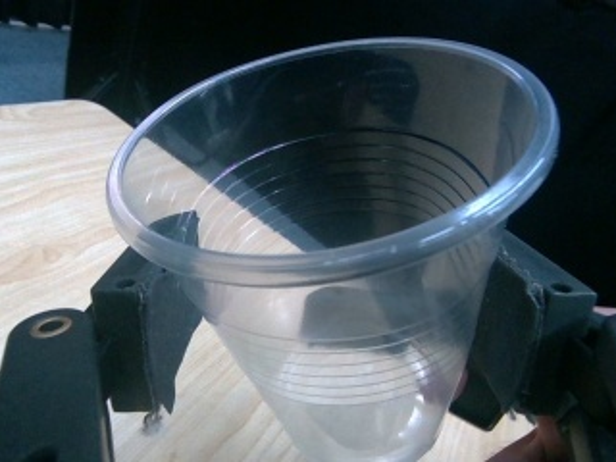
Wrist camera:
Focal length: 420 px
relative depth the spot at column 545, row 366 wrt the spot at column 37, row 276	-18.3 centimetres
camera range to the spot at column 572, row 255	88.5 centimetres
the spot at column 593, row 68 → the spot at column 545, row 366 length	89.2 centimetres
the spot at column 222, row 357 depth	27.2 centimetres
